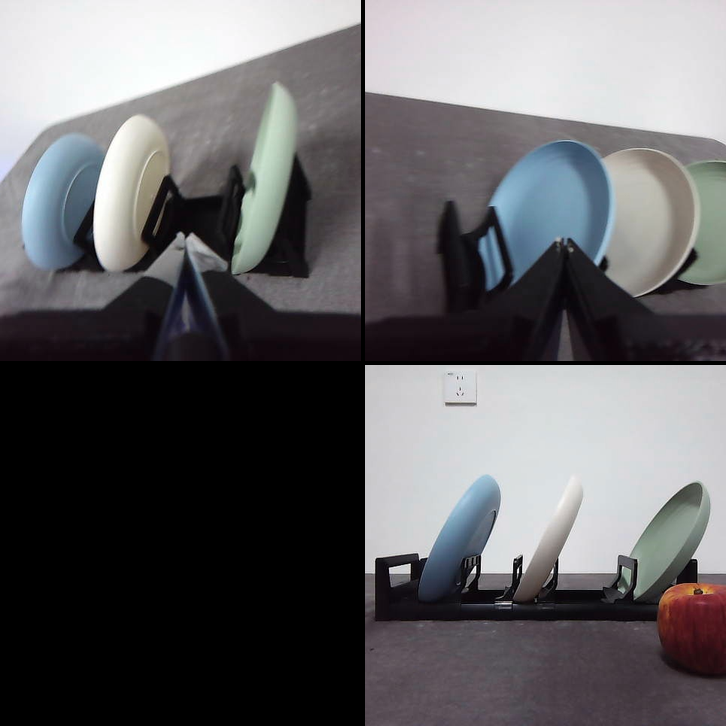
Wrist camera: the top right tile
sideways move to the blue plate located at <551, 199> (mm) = left by 15
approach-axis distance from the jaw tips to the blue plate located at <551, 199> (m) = 0.275
